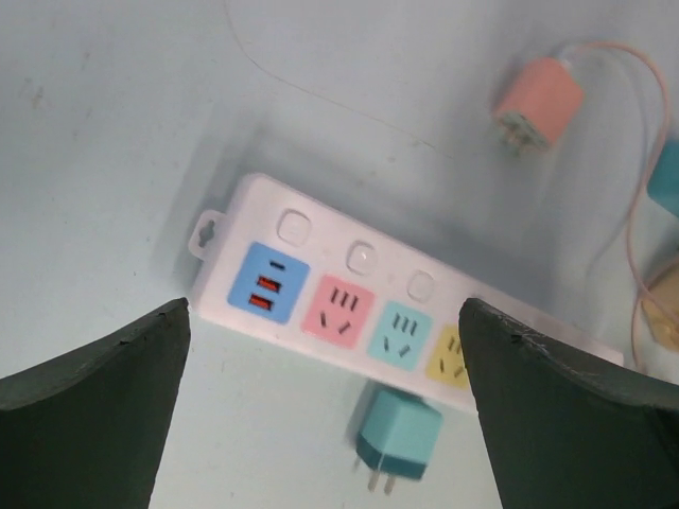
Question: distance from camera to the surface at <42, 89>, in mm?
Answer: About 211 mm.

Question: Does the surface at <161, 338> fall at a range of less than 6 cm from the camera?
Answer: No.

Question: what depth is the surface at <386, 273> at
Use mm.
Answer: The surface at <386, 273> sits about 255 mm away.

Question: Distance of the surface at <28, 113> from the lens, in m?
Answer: Close to 0.210 m.

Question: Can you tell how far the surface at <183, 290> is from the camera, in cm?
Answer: 24.4 cm or so.

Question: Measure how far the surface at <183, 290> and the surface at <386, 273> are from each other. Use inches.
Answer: 4.4 in or so.

